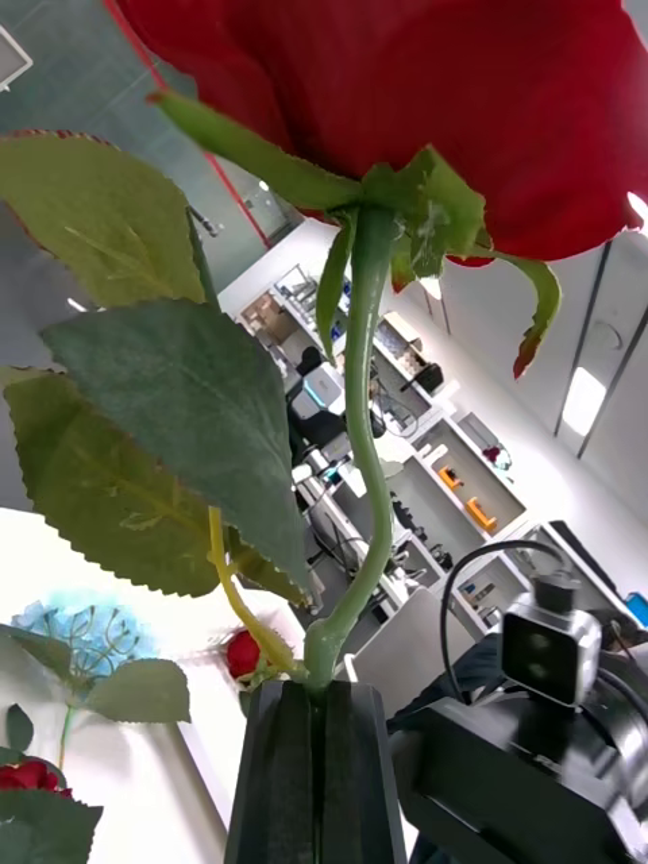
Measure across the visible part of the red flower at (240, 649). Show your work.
True span ≈ 5.8 cm
Edges: (235, 636), (249, 673)
Apparent span = √((249 − 235)² + (673 − 636)²) = 40 px
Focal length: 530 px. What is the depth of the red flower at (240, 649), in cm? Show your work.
Distance from the camera = focal length × true span ÷ apparent span = 530 × 5.8 ÷ 40 = 76.8 cm
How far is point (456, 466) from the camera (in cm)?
604.9
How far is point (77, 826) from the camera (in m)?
0.33
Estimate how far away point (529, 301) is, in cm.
422.2
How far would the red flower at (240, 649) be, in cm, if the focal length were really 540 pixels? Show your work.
Distance from the camera = focal length × true span ÷ apparent span = 540 × 5.8 ÷ 40 = 78.3 cm
